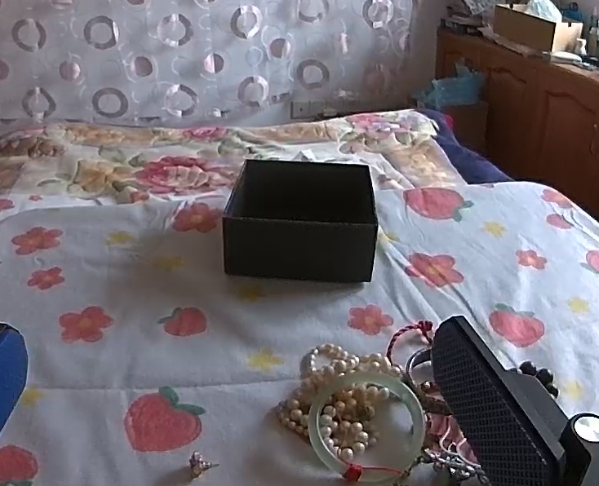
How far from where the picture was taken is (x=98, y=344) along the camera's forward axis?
1.136 feet

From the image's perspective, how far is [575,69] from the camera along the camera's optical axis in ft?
5.012

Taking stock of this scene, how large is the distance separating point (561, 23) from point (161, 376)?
1.904m

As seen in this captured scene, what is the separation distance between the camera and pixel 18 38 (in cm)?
178.2

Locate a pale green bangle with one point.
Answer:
(366, 429)

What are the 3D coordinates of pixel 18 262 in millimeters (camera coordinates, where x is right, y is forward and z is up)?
(-266, 426, -24)

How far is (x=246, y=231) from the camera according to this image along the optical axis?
40.6 cm

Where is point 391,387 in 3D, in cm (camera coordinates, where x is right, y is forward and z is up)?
(5.9, 30.3, -9.1)

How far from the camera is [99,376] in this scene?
1.045 ft

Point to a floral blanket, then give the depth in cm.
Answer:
[199,152], 138.8 cm

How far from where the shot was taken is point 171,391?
315 millimetres

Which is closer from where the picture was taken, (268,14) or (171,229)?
(171,229)

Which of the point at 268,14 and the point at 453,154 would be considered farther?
the point at 268,14

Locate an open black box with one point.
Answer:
(301, 218)

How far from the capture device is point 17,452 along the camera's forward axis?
253 millimetres

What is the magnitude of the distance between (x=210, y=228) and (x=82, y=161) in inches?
34.63

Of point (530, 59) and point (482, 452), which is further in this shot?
point (530, 59)

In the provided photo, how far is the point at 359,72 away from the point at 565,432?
2349 millimetres

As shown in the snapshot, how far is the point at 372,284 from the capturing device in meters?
0.430

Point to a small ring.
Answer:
(201, 463)

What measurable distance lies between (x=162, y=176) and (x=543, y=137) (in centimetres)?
138.3
